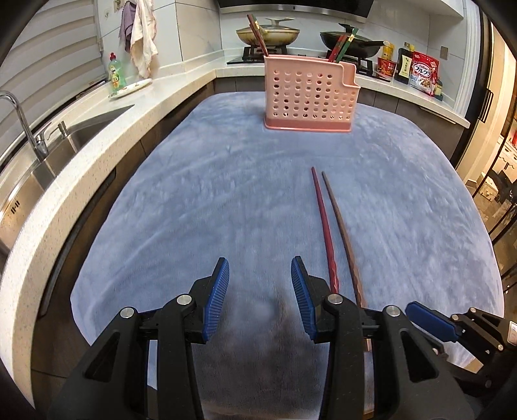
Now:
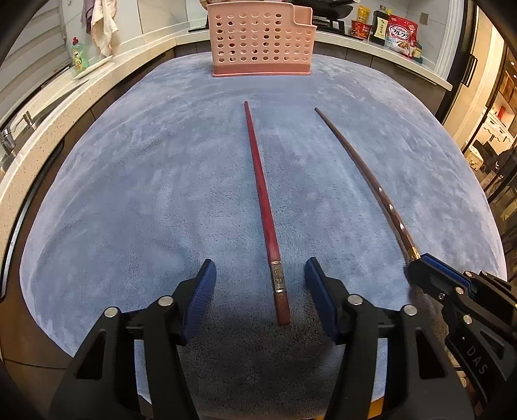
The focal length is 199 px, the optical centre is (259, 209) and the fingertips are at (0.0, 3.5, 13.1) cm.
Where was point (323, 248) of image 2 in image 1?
[366, 298]
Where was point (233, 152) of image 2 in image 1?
[302, 220]
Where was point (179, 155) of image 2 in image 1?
[257, 218]
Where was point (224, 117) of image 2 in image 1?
[288, 183]
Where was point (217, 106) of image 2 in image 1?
[280, 168]
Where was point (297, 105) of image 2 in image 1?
[346, 172]
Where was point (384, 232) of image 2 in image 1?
[406, 285]
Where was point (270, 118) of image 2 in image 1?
[326, 187]
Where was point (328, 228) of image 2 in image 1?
[370, 284]
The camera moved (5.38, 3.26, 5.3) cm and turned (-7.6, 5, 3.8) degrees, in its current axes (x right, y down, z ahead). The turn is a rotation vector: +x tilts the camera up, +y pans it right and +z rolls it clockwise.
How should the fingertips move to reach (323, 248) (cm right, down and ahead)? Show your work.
In image 1: (366, 298)
Lens distortion: too large to triangulate
Depth by eye ~ 13.0 cm
Right of the camera ~ 4.4 cm
Down from the camera ~ 2.7 cm
From the fingertips = (right, down, depth) - fingertips = (4.4, 2.7, 13.0) - (0.0, 3.5, 13.1) = (4.4, -0.8, -0.1) cm
If I closed now, would that point be between the fingertips? maybe
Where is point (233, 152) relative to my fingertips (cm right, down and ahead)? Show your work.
In image 1: (302, 220)
Lens distortion: small
Without the rotation = (302, 220) rotated by (7.6, -5, -3.8) degrees = (284, 191)
Shift in x = 284 - 233 = 51 px
Pixels from centre = 284 - 259 = 25 px
Depth = (focal length * move right - pixels from centre * move ahead) / shift = (199 * 5.38 - 25 * 5.3) / 51 = (1070.62 - 132.5) / 51 = 938.12 / 51 = 18.4 cm
Right of the camera ~ -2.5 cm
Down from the camera ~ -5.4 cm
From the fingertips = (right, down, depth) - fingertips = (-2.5, -5.4, 18.4) - (0.0, 3.5, 13.1) = (-2.5, -8.9, 5.3) cm
If I closed now, would that point be between the fingertips? no
